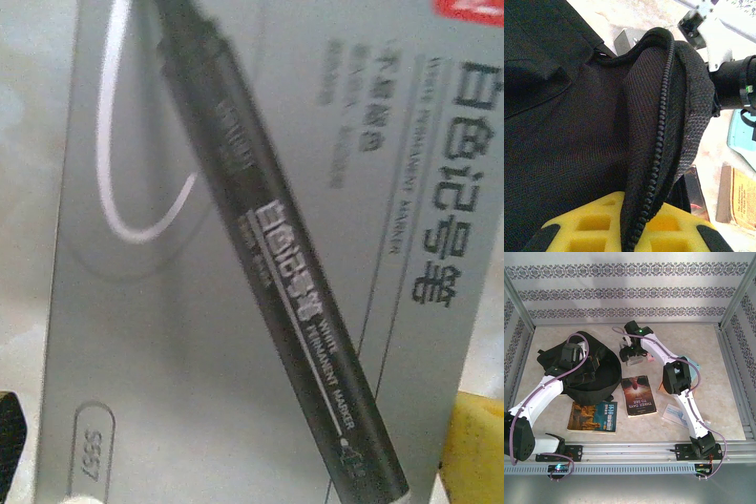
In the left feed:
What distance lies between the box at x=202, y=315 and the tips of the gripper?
1.0 in
